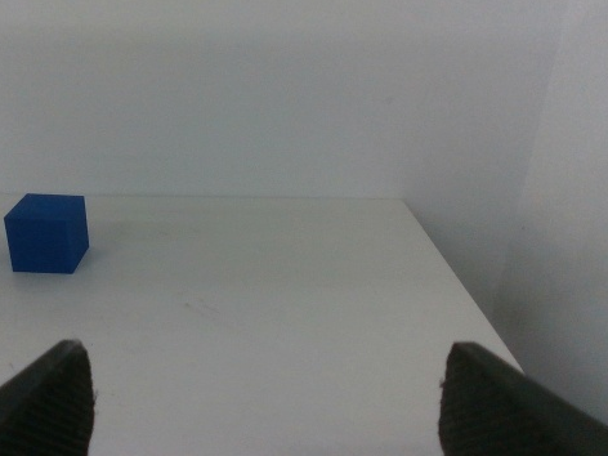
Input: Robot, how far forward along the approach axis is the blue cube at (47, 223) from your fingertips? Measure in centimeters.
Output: 34.5 centimetres.
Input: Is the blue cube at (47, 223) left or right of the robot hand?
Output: Left.
